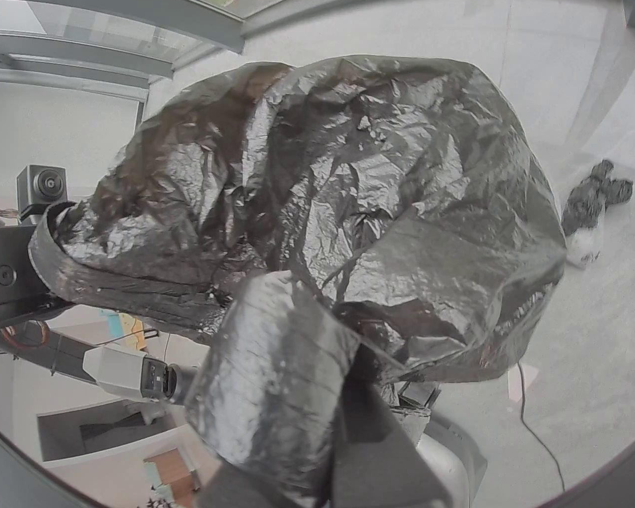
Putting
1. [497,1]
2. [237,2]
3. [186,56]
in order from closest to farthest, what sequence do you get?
[497,1], [237,2], [186,56]

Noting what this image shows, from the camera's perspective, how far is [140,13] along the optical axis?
589 mm

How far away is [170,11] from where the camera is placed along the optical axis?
66.4 cm

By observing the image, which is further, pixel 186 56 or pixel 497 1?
pixel 186 56

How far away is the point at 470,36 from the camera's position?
395 millimetres

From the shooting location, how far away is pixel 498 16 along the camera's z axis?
0.336m

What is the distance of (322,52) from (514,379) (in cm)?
106.2

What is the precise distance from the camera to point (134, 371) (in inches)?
15.86

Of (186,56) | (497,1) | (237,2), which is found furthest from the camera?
(186,56)

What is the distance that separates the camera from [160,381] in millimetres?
426

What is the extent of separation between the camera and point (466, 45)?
1.342 ft

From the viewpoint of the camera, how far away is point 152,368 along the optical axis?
42.9 centimetres

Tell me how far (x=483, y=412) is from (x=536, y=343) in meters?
0.221

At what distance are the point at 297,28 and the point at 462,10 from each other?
2.063 ft

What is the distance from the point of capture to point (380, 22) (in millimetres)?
529

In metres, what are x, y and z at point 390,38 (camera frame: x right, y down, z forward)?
(0.203, -0.575, 0.525)

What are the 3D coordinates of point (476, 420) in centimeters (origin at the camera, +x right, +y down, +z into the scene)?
(38.4, 42.9, 52.7)

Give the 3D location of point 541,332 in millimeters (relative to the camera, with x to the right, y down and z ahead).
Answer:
(456, 183, 422)

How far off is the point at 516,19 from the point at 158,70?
2564 millimetres

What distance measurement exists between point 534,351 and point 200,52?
2145 mm

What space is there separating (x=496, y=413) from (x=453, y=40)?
89.2 centimetres
